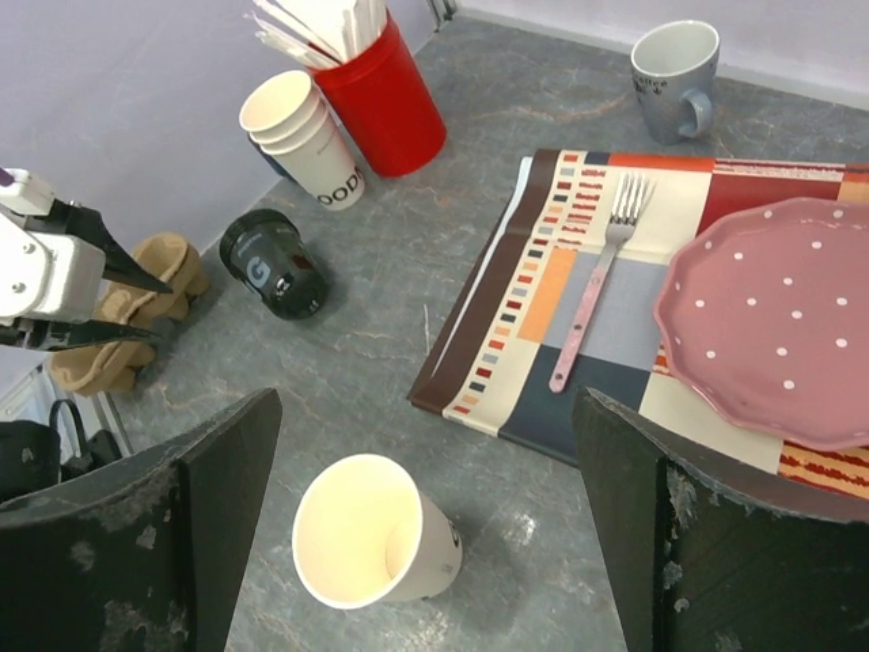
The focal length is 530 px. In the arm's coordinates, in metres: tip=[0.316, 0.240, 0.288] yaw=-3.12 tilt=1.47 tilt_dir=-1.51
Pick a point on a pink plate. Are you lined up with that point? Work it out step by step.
Pink plate: pixel (762, 311)
Spot straight below the gripper: (574, 566)
Error right in the image ≈ 0.164 m
Error up in the image ≈ 0.157 m
Image right, in the arm's axes = (cos(yaw), sin(yaw)) = (cos(-3.12), sin(-3.12)) = (-1.000, -0.022)
Image up, in the arm's axes = (-sin(yaw), cos(yaw)) = (0.022, -1.000)
Move = error right · image right + error up · image up = 0.164 · (-1.000, -0.022) + 0.157 · (0.022, -1.000) = (-0.161, -0.161) m
New position = tip + move = (0.316, 0.240) + (-0.161, -0.161) = (0.155, 0.079) m
Distance to move = √((-0.161)² + (-0.161)²) = 0.228 m
Lined up (within 0.02 m)? 0.228 ≥ 0.02, so no
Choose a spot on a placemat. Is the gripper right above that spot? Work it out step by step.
Placemat: pixel (484, 376)
Spot straight below the gripper: (574, 566)
Error right in the image ≈ -0.053 m
Error up in the image ≈ 0.156 m
Image right, in the arm's axes = (cos(yaw), sin(yaw)) = (cos(-3.12), sin(-3.12)) = (-1.000, -0.022)
Image up, in the arm's axes = (-sin(yaw), cos(yaw)) = (0.022, -1.000)
Move = error right · image right + error up · image up = -0.053 · (-1.000, -0.022) + 0.156 · (0.022, -1.000) = (0.056, -0.155) m
New position = tip + move = (0.316, 0.240) + (0.056, -0.155) = (0.372, 0.085) m
Distance to move = √(0.056² + (-0.155)²) = 0.165 m
Lined up (within 0.02 m)? 0.165 ≥ 0.02, so no
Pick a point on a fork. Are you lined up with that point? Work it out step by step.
Fork: pixel (629, 204)
Spot straight below the gripper: (574, 566)
Error right in the image ≈ 0.099 m
Error up in the image ≈ 0.298 m
Image right, in the arm's axes = (cos(yaw), sin(yaw)) = (cos(-3.12), sin(-3.12)) = (-1.000, -0.022)
Image up, in the arm's axes = (-sin(yaw), cos(yaw)) = (0.022, -1.000)
Move = error right · image right + error up · image up = 0.099 · (-1.000, -0.022) + 0.298 · (0.022, -1.000) = (-0.092, -0.300) m
New position = tip + move = (0.316, 0.240) + (-0.092, -0.300) = (0.224, -0.060) m
Distance to move = √((-0.092)² + (-0.300)²) = 0.314 m
Lined up (within 0.02 m)? 0.314 ≥ 0.02, so no
